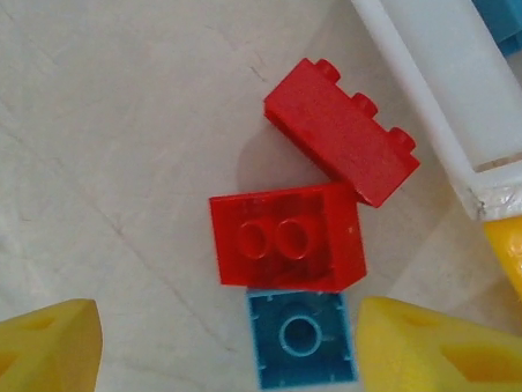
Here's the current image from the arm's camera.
Q1. In the gripper's camera frame: up or down to point at the blue brick near [298, 326]?
a) up b) down
A1. b)

Q2. How far in front of the tool tip does the blue brick near [298, 326] sit along the approach axis, ignoring sideways offset?
a) 0.129 meters b) 0.060 meters c) 0.088 meters d) 0.040 meters
A2. d)

Q3. Sideways, where's the blue brick near [298, 326] compared to the fingertips?
a) left by 0.024 meters b) right by 0.024 meters
A3. b)

